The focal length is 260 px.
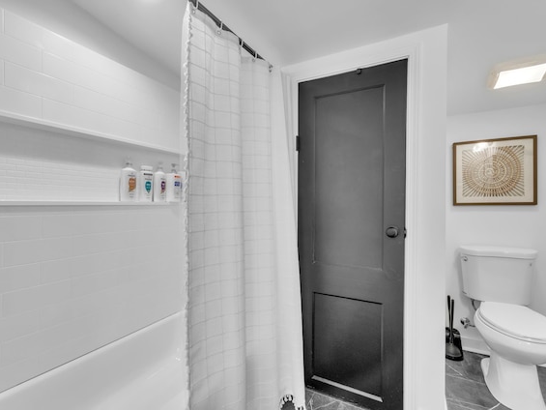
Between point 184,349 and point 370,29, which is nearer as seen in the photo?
point 184,349

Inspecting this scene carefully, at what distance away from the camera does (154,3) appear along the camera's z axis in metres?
1.27

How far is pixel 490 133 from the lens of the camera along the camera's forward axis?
2377 millimetres

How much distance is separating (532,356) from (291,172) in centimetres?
186

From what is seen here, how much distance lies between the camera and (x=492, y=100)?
7.09 ft

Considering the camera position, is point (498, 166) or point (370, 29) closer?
point (370, 29)

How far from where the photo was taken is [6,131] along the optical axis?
3.59 feet

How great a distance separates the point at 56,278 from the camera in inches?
48.6

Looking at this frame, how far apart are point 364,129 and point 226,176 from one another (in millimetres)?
944

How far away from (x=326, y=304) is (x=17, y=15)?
7.13 ft

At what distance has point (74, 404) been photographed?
1271mm

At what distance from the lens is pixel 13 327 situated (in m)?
1.10

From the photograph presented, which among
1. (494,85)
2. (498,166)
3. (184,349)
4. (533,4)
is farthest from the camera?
(498,166)

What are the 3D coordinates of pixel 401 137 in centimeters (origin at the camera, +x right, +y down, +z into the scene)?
(74, -38, 149)

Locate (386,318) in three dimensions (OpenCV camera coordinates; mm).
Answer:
(666, 670, 1537)

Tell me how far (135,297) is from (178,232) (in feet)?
1.66

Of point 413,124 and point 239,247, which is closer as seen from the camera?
point 239,247

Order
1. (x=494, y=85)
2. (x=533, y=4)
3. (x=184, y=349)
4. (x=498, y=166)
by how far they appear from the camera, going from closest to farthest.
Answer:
(x=184, y=349) < (x=533, y=4) < (x=494, y=85) < (x=498, y=166)

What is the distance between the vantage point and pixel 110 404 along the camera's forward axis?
4.59 ft

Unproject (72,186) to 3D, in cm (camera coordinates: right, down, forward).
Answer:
(-103, -10, 131)

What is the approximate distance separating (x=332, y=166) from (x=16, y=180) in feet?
5.36

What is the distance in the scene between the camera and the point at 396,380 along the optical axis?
1497mm

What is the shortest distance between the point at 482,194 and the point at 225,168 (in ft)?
7.97
